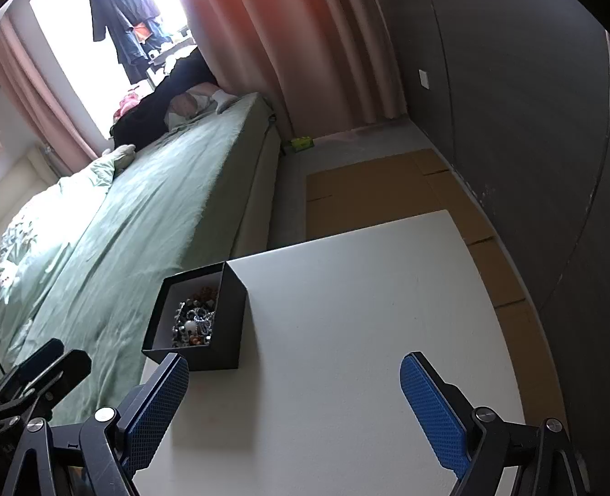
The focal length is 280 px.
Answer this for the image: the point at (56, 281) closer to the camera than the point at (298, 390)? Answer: No.
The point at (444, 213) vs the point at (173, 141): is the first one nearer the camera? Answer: Yes.
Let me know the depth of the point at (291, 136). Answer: Roughly 175.0 centimeters.
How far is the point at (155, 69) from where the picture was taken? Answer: Depth: 186.9 centimeters.
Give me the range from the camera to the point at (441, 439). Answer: Somewhere near 6.4 centimeters.
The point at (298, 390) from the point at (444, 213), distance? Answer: Around 28.6 centimeters, point to point.
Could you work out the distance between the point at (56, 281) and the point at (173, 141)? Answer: 95.5 centimeters or so.
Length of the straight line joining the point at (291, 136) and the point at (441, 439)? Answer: That's roughly 186.3 centimeters.
